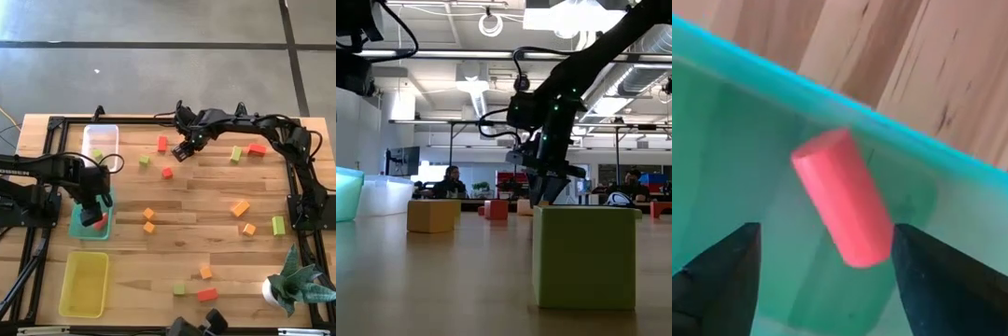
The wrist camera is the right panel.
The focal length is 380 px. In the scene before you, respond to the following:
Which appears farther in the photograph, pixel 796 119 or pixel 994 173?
pixel 796 119

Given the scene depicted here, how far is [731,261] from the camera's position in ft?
0.250

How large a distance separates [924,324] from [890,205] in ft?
0.398

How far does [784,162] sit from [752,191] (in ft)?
0.072

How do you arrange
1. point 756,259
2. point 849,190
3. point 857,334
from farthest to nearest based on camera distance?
1. point 857,334
2. point 849,190
3. point 756,259

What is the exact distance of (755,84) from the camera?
175mm

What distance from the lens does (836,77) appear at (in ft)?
0.616

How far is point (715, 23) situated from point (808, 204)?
9.7 cm

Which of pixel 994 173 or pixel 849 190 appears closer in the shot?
pixel 994 173

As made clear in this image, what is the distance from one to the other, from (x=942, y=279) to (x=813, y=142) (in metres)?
0.113

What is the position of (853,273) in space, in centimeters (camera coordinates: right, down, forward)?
(0.7, 5.8, 21.0)

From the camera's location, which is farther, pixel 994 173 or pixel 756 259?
pixel 994 173

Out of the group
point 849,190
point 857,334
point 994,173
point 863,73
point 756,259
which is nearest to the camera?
point 756,259

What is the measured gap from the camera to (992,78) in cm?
21.3

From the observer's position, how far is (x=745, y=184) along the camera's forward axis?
0.603ft

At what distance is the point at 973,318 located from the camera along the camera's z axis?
7.1 centimetres

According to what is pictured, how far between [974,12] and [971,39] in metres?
0.013

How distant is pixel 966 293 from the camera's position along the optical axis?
0.238ft

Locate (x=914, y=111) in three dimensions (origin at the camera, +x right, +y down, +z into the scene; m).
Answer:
(0.038, -0.029, 0.204)

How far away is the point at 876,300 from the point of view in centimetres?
21.8

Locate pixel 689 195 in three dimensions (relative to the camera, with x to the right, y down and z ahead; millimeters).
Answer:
(-73, 14, 177)

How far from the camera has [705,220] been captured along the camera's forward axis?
0.181 meters

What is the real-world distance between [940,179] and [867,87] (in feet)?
0.214
